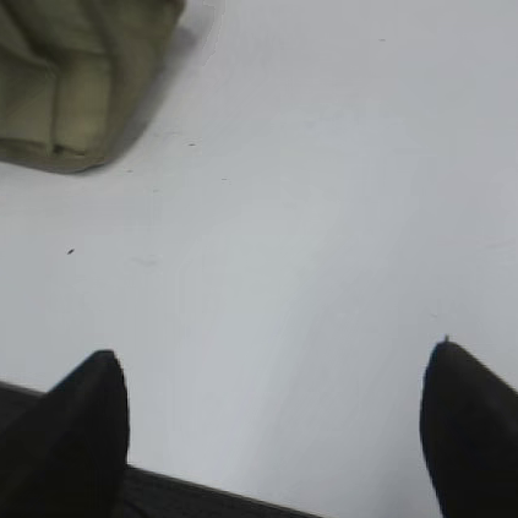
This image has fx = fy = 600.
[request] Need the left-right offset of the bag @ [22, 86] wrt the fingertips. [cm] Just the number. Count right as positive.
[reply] -14.8
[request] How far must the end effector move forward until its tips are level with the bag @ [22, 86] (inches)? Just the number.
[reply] 11.1
